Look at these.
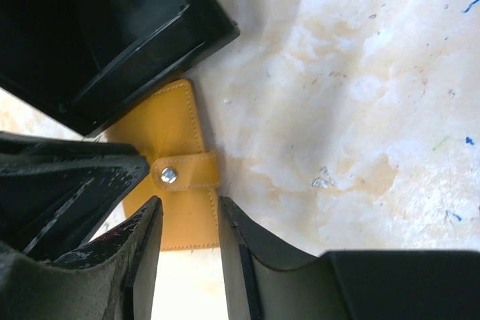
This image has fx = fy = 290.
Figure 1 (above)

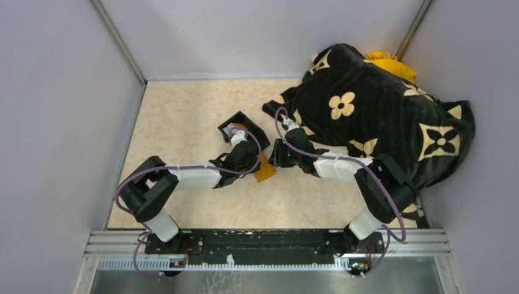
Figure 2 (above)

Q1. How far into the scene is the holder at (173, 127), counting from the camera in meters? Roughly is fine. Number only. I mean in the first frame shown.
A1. 0.18

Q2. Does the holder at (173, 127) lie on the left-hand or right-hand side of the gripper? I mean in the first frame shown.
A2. left

